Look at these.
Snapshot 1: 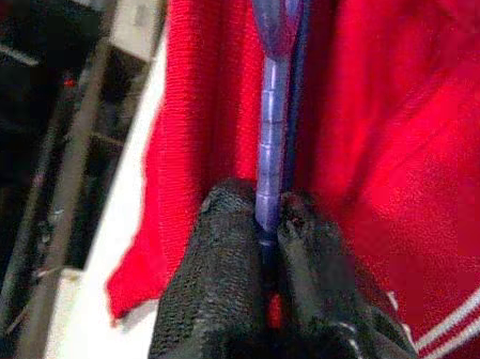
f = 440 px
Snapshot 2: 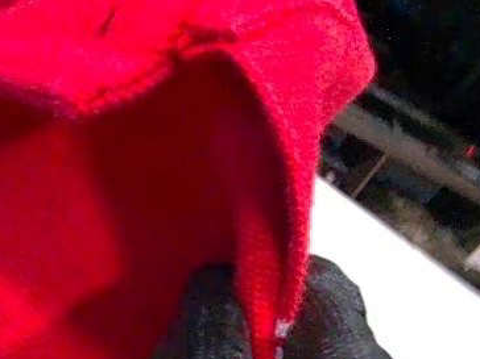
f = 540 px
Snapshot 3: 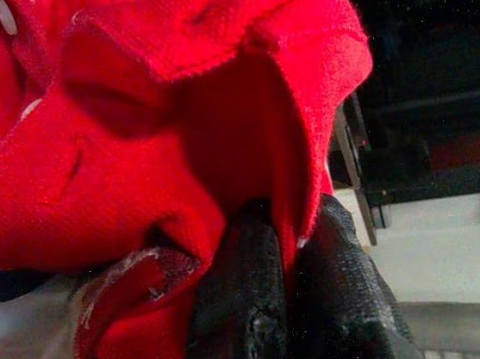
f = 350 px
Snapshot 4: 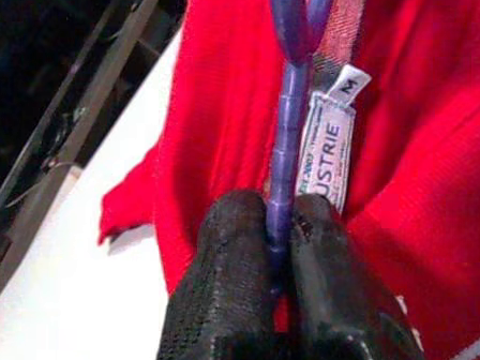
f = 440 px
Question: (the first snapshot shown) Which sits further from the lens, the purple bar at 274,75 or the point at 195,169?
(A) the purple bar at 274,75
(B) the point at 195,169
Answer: B

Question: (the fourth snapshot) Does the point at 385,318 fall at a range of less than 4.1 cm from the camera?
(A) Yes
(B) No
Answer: B

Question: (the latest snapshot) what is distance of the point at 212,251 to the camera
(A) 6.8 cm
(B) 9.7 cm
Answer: A

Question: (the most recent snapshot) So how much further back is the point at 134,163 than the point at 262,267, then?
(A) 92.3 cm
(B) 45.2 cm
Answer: B

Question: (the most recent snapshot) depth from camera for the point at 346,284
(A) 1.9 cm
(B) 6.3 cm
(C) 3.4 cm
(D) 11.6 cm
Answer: B

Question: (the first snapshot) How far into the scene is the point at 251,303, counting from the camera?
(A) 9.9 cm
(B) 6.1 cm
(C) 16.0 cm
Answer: B

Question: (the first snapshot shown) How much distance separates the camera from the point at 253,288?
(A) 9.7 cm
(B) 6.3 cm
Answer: B

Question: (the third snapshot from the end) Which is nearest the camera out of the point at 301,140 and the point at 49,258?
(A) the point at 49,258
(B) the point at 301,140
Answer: B

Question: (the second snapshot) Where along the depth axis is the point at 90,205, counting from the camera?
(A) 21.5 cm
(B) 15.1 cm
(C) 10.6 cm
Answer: C

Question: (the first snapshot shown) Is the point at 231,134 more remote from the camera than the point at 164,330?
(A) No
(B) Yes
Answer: B

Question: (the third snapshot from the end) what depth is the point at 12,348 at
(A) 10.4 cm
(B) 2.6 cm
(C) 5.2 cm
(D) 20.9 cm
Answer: A

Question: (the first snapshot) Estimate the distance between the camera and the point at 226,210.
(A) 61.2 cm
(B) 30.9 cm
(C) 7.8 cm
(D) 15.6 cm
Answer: C

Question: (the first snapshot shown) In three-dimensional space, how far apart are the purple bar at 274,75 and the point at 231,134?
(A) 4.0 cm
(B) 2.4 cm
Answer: A

